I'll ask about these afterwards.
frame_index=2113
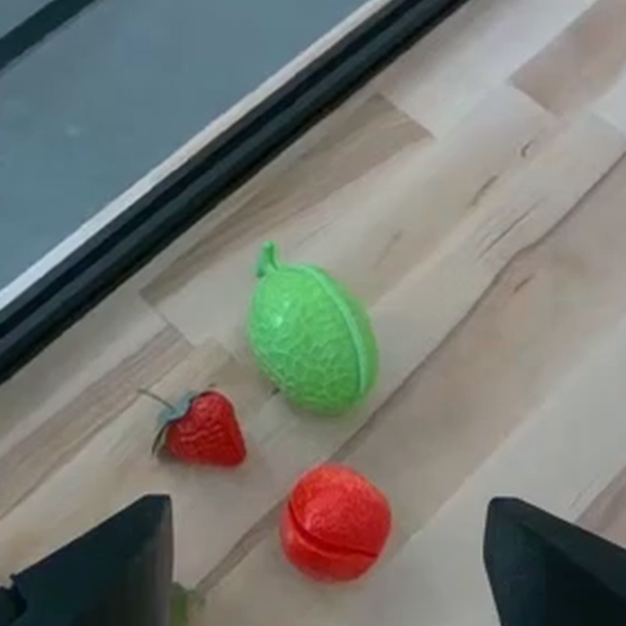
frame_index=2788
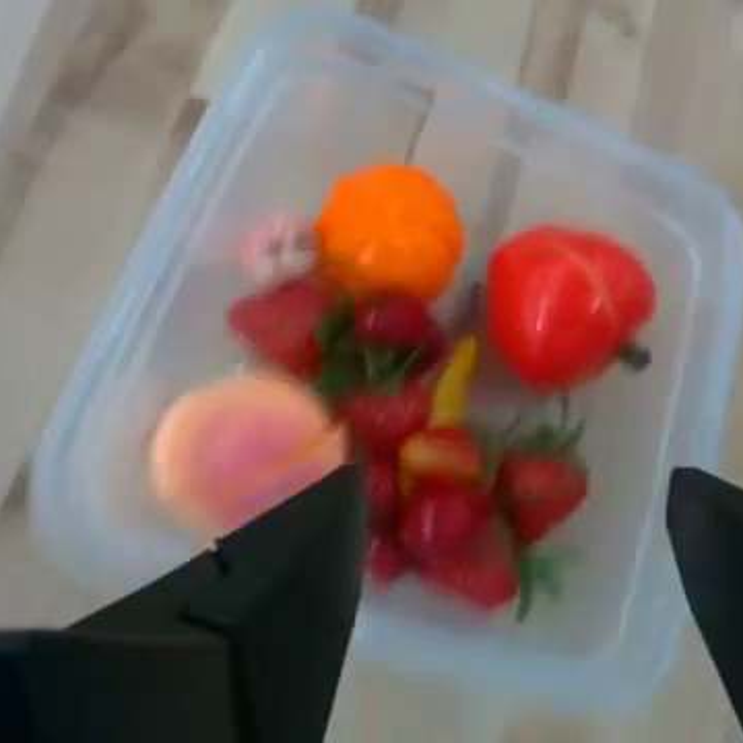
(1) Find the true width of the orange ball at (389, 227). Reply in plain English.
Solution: 5.0 cm, roughly.
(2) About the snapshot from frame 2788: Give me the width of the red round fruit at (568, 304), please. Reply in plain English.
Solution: About 5.6 cm.
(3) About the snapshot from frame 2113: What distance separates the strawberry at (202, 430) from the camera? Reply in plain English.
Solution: Depth: 30.2 cm.
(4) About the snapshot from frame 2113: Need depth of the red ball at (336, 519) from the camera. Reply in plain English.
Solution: It's roughly 27.4 cm from the lens.
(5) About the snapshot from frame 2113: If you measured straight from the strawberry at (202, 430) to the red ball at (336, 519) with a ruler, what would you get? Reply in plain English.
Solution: I'd say 6.8 cm.
